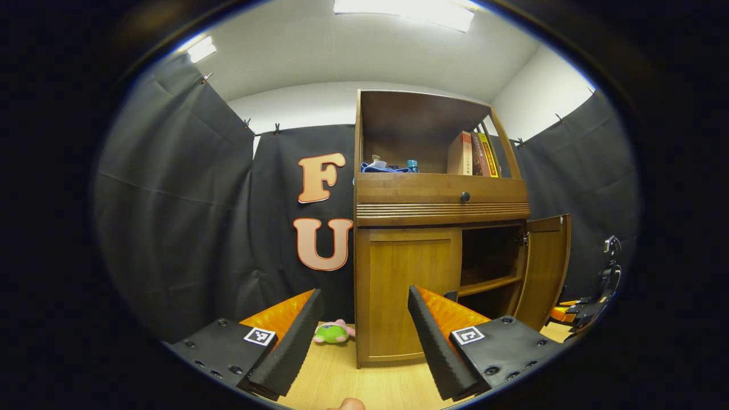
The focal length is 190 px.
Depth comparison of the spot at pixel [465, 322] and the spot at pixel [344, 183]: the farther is the spot at pixel [344, 183].
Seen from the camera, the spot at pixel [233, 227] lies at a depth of 76cm.
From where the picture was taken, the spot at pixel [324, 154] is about 105cm away.
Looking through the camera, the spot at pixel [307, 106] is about 155cm away.
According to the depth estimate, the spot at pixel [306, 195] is 98cm from the camera.
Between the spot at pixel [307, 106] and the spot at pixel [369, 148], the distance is 124cm.
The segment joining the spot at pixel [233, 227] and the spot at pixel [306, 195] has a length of 45cm.
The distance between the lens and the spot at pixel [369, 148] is 87cm.
